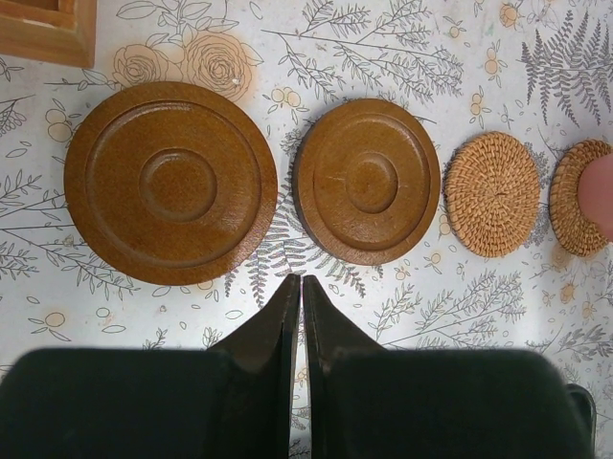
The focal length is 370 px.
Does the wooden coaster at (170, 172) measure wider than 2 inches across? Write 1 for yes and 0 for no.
1
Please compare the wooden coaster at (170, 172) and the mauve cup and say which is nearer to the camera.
wooden coaster
